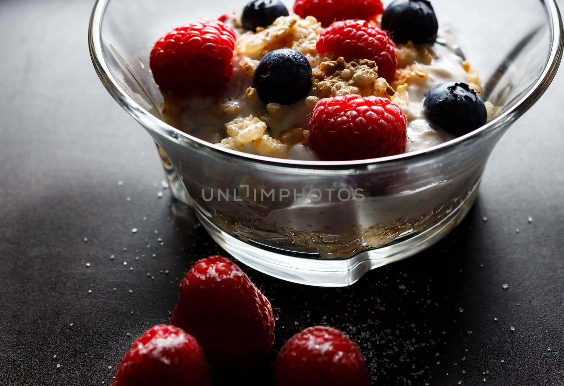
**Tell me which of the red raspberry at pixel [225, 312] and the bowl base sits nearer to the lens.**
the red raspberry

**Tell me which of the blueberry at pixel [455, 108] and pixel [66, 69] sits nearer to the lens.**
the blueberry at pixel [455, 108]

**Tell me which of pixel [331, 187] and pixel [48, 73] sits nearer to the lens.**
pixel [331, 187]

**Quick check: how far is the blueberry at pixel [455, 108] from the red raspberry at pixel [225, 312]?**
around 7.1 centimeters

